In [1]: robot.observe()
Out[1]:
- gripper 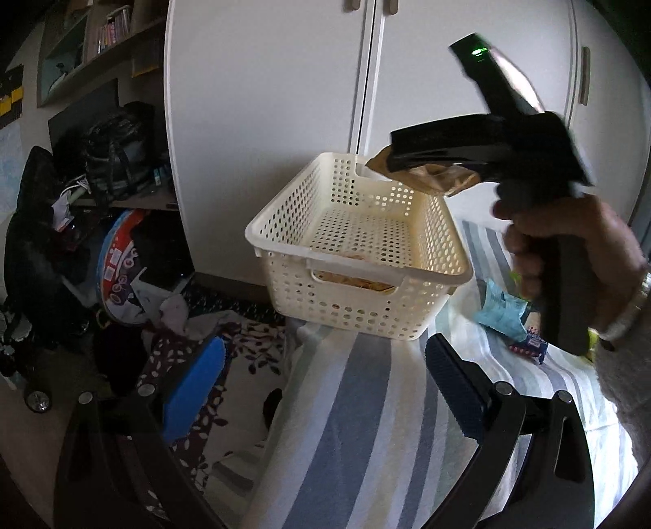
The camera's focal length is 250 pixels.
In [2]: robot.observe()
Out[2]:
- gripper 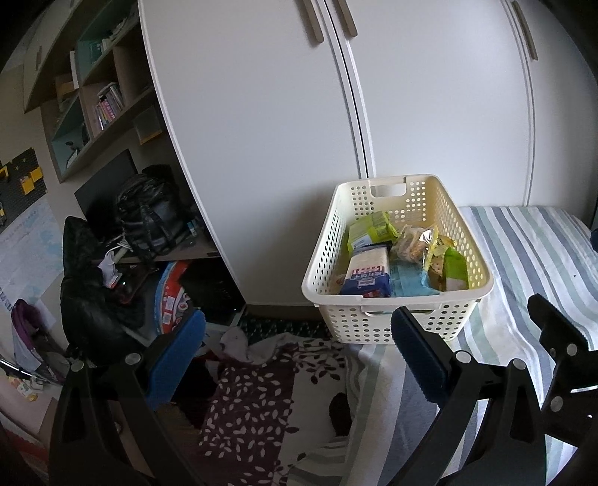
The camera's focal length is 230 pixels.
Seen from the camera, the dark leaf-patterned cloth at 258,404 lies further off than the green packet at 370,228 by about two hundred twenty-eight millimetres.
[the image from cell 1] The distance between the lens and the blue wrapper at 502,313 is two hundred thirty-nine millimetres.
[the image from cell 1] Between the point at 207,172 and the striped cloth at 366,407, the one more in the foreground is the striped cloth at 366,407.
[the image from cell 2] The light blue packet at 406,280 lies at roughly two hundred thirteen millimetres from the camera.
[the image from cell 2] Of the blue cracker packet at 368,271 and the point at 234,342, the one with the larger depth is the point at 234,342.
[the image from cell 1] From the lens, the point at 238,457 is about three hundred twenty-three millimetres away.
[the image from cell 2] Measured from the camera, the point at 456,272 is one hundred ninety-four millimetres away.
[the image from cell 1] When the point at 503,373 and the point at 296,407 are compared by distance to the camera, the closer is the point at 296,407.
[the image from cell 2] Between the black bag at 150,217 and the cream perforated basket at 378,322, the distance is eight hundred millimetres.
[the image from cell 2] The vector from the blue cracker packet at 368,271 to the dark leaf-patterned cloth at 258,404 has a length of five hundred sixty-five millimetres.
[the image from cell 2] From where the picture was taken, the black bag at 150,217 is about seven hundred four millimetres away.
